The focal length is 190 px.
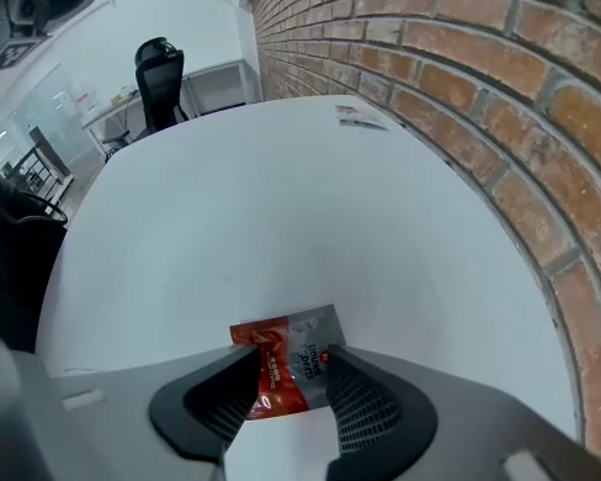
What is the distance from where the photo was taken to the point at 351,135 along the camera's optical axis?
24.5cm

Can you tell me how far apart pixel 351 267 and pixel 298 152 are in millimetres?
158

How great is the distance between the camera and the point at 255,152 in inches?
8.63

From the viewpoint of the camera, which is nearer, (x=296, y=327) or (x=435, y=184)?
(x=296, y=327)

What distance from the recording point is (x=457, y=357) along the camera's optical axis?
0.09 meters

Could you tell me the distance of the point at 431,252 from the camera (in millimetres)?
133

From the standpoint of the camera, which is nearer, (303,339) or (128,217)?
(303,339)

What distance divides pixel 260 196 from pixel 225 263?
0.07 metres

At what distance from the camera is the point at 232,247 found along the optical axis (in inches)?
5.47

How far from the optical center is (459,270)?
0.12 meters

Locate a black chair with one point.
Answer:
(158, 79)

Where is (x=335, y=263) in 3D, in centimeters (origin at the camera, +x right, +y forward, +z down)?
(2.5, 12.9, 1.6)

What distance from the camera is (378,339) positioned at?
97 millimetres

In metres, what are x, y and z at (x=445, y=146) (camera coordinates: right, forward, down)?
(0.198, 0.207, -0.135)

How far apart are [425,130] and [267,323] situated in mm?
331

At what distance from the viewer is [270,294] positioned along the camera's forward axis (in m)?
0.12

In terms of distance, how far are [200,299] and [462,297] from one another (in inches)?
7.65

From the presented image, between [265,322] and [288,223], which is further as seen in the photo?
[288,223]
